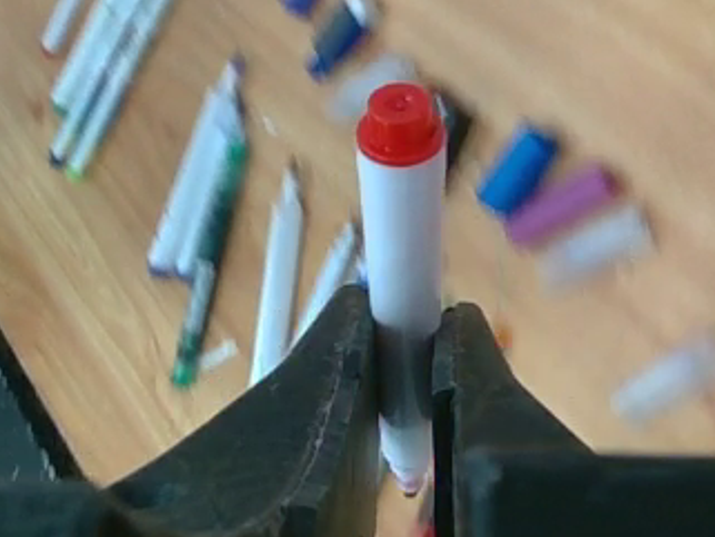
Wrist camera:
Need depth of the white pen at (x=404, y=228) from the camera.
About 11.2cm
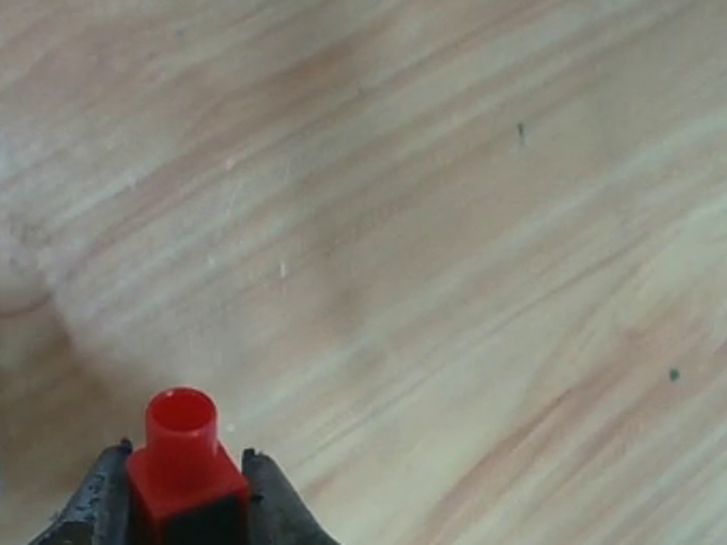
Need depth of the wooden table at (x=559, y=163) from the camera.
About 19.3cm
